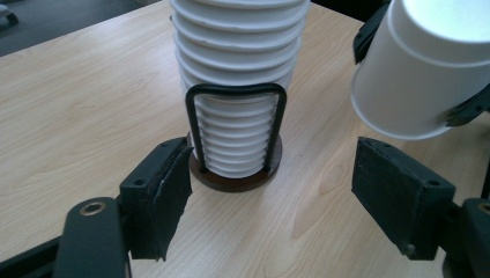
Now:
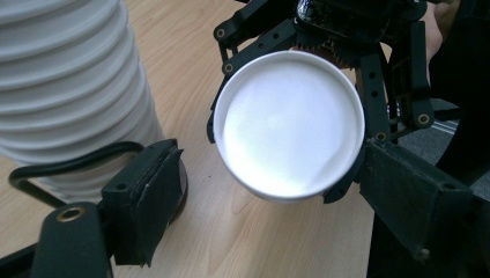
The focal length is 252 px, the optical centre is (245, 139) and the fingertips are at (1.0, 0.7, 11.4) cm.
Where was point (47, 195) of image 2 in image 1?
[195, 122]
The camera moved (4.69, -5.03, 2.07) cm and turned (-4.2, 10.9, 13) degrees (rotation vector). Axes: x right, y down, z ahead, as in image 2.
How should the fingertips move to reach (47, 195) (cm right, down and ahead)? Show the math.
In image 1: (195, 122)
Lens distortion: small
Corrected for the turn = (195, 122) rotated by (4.2, -10.9, -13) degrees = (138, 120)
Shift in x = 138 - 47 = 91 px
Pixels from centre = 138 - 245 = -107 px
Depth = (focal length × move right - pixels from centre × move ahead) / shift = (252 × 4.69 - (-107) × 2.07) / 91 = (1181.88 - (-221.49)) / 91 = 1403.37 / 91 = 15.4 cm
Right of the camera = (x - centre x) × depth / focal length = (47 - 245) × 15.4 / 252 = -12.1 cm
Down from the camera = (y - centre y) × depth / focal length = (195 - 139) × 15.4 / 252 = 3.4 cm
Offset = (right, down, depth) - fingertips = (-12.1, 3.4, 15.4) - (1.0, 0.7, 11.4) = (-13.1, 2.7, 4.0) cm
If I closed now, would that point be between the fingertips? no
